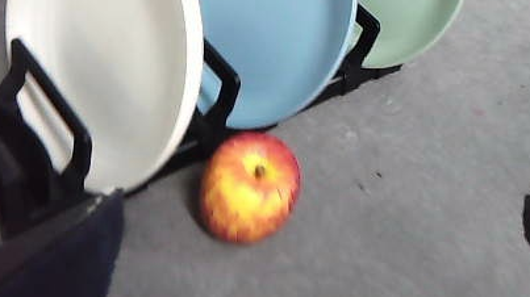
**How far ahead of the fingertips, along the approach axis, is the black rack seen at (x=4, y=150)? [inches]**
8.4

**How far ahead of the fingertips, along the approach axis, is the apple? [inches]**
10.0

**To center the gripper on the apple, go left or right?**
left

**Relative to the hand, does the black rack seen at (x=4, y=150) fall on the left or right?**
left

